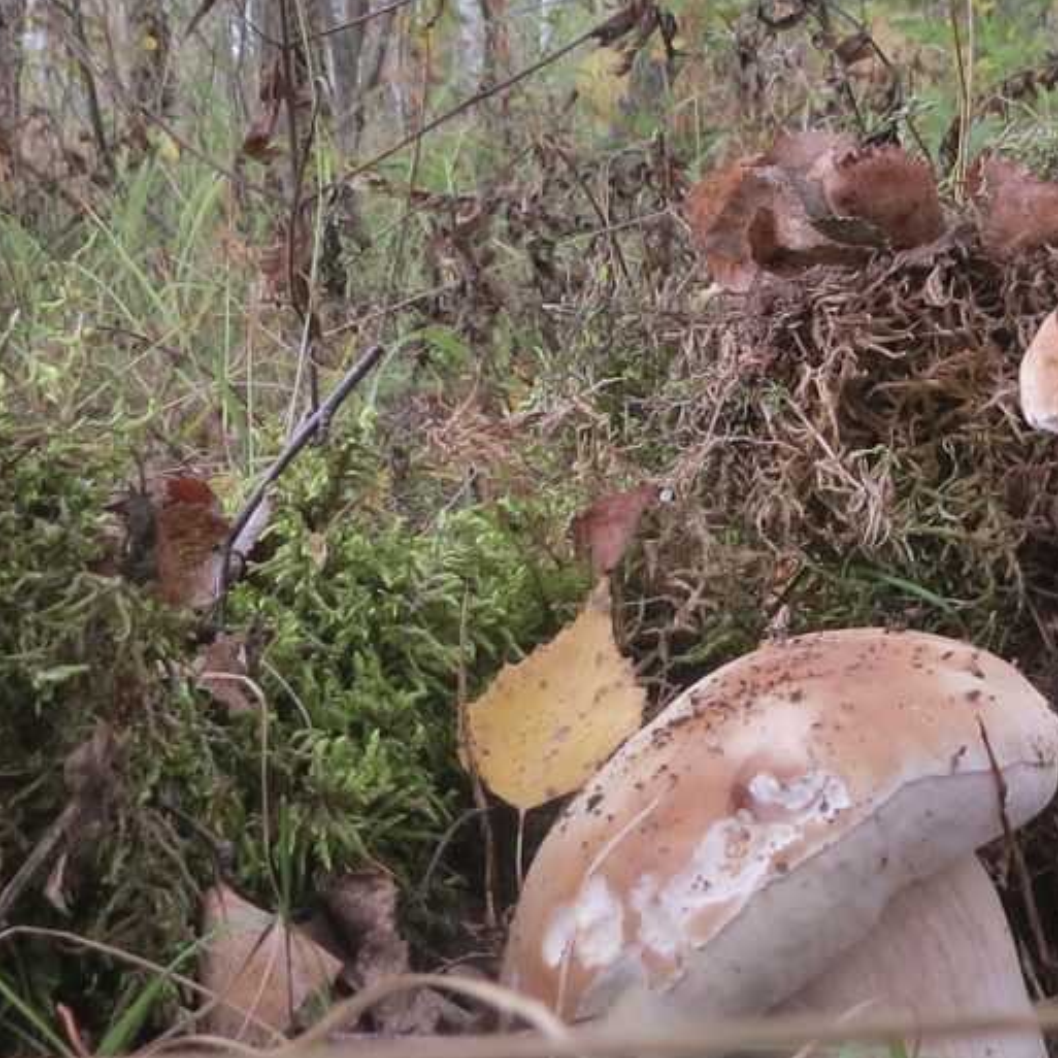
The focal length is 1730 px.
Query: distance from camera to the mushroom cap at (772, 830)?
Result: ~242 millimeters
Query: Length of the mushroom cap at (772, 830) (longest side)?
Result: ~85 millimeters
